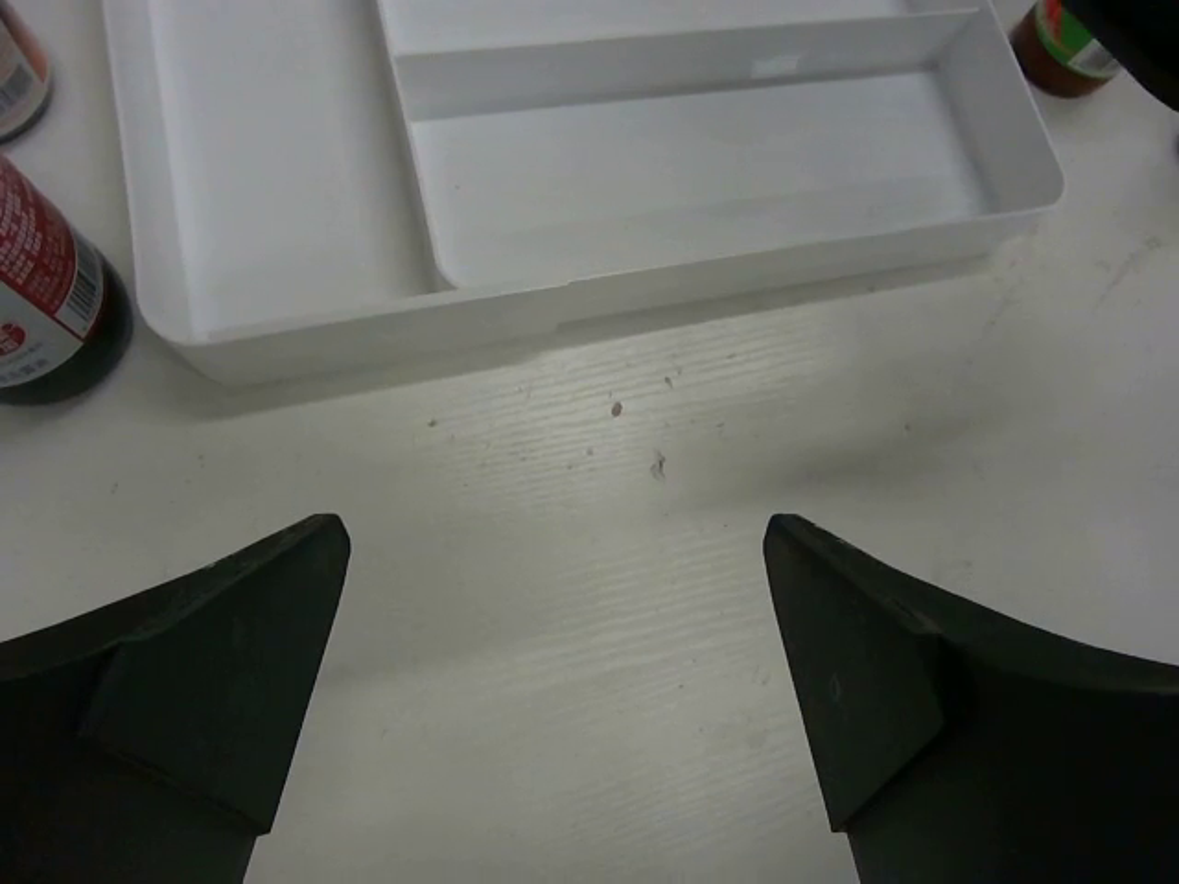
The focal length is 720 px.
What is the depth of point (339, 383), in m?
0.27
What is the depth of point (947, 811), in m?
0.08
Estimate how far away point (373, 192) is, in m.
0.28
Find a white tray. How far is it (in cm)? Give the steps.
Pixel: (616, 155)
Edges: (129, 191), (1060, 191)
Apparent size = 1060 - 129 = 931 px
True size ≈ 35.9 cm
Distance from the camera = focal length · true size / apparent size = 720 · 35.9 / 931 = 27.8 cm
